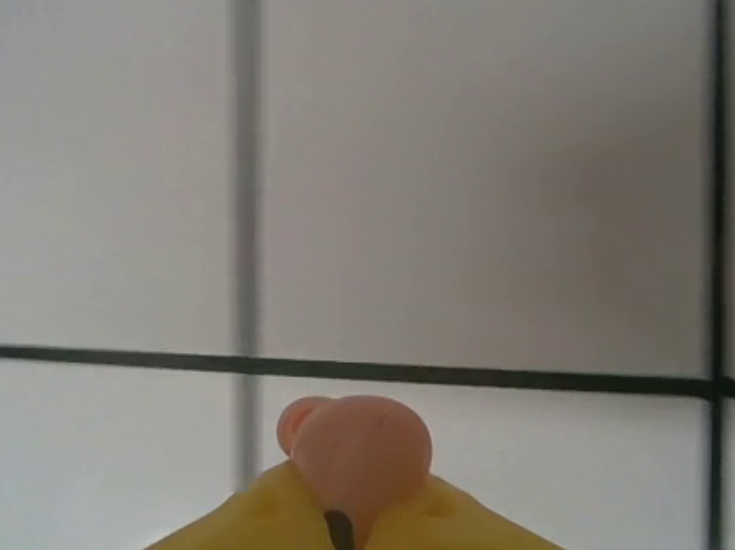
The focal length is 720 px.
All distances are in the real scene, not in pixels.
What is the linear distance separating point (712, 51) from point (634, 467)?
8.4 cm

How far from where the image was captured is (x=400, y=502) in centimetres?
8.3

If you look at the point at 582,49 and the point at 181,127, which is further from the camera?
the point at 181,127

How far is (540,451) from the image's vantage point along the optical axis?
5.97 inches

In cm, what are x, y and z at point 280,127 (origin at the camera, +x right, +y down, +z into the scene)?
(-2.0, -3.4, 16.2)

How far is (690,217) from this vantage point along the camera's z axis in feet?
0.469

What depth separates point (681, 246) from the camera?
0.144 meters

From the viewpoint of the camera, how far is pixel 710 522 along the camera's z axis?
145mm

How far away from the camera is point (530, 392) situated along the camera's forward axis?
0.497 feet

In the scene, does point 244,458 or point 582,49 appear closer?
point 582,49

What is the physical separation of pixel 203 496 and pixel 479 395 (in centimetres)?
7.1

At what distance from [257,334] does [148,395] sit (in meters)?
0.033

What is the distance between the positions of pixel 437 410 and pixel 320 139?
0.214 feet

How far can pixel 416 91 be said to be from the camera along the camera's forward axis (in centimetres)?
15.4

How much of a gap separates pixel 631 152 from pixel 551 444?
0.204 feet

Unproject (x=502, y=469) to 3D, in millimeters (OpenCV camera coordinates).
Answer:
(29, 41, 154)

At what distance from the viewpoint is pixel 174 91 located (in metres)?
0.167

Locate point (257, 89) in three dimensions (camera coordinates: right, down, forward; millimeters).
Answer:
(-25, -43, 162)

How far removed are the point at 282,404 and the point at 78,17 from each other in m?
0.108

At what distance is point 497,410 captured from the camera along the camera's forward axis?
0.503 feet

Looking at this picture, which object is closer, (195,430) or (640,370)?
(640,370)
